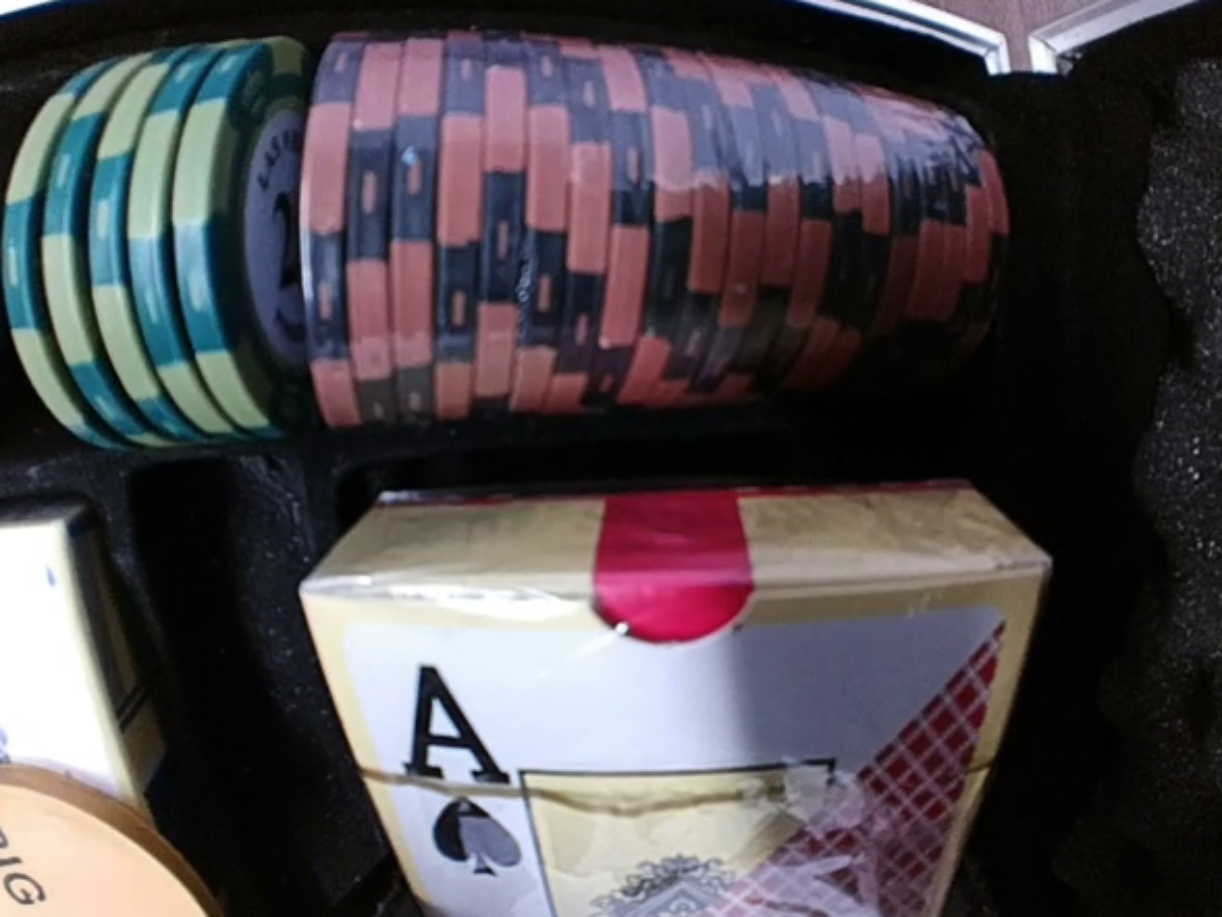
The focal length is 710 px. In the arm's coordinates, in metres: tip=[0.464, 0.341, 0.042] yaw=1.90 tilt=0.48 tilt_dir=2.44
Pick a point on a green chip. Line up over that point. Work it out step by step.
Green chip: pixel (237, 163)
Going straight down, the gripper lands at: (687, 860)
Gap right in the image ~ -0.044 m
Gap up in the image ~ 0.087 m
Image right, in the arm's axes = (cos(yaw), sin(yaw)) = (cos(1.90), sin(1.90)) = (-0.323, 0.946)
Image up, in the arm's axes = (-sin(yaw), cos(yaw)) = (-0.946, -0.323)
Move = gap right * image right + gap up * image up = -0.044 * (-0.323, 0.946) + 0.087 * (-0.946, -0.323) = (-0.068, -0.070) m
Target = tip + move = (0.464, 0.341) + (-0.068, -0.070) = (0.396, 0.271) m
Length of the move = sqrt((-0.068)**2 + (-0.070)**2) = 0.098 m
Lined up already (within 0.02 m)? 0.098 >= 0.02, so no
